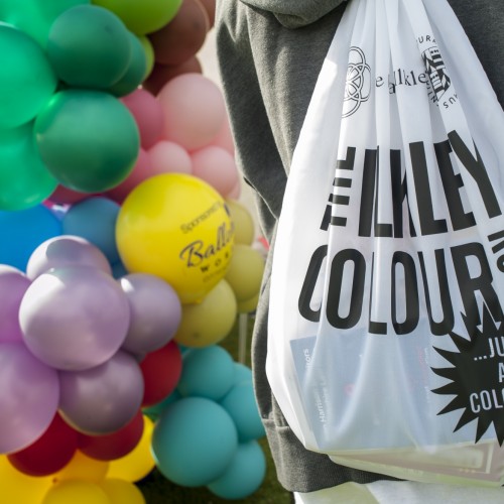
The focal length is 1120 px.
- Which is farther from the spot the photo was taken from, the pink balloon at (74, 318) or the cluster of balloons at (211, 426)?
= cluster of balloons
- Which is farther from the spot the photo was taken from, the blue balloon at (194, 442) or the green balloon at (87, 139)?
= blue balloon
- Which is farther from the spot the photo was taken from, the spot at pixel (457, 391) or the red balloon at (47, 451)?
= red balloon at (47, 451)
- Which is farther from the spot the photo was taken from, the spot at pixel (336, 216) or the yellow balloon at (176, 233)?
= yellow balloon at (176, 233)
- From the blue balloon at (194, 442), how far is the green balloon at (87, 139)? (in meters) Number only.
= 0.80
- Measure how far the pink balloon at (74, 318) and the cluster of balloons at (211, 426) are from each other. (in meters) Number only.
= 0.65
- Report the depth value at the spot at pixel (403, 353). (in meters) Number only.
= 1.39
